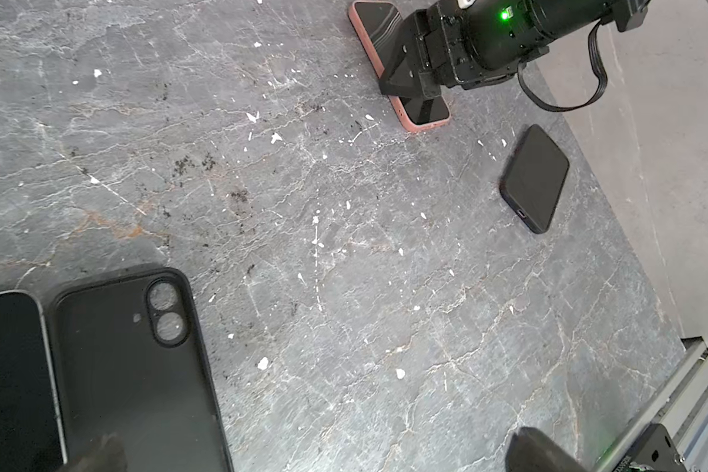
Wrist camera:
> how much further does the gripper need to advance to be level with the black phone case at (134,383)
4.0 in.
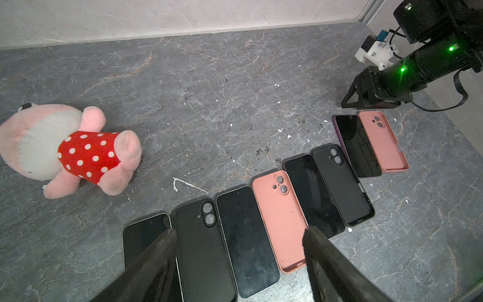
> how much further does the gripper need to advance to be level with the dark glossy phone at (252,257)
4.1 in.
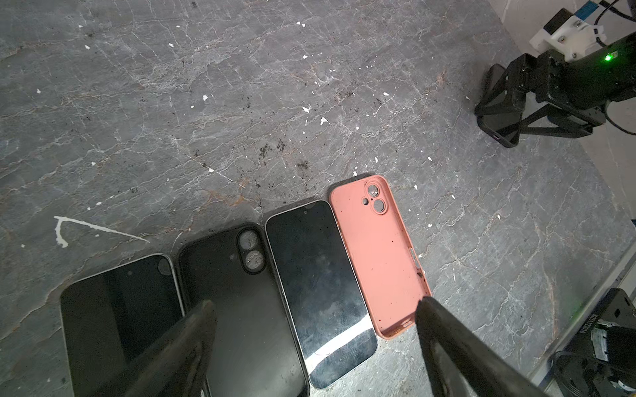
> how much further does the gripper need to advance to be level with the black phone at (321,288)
3.6 in.
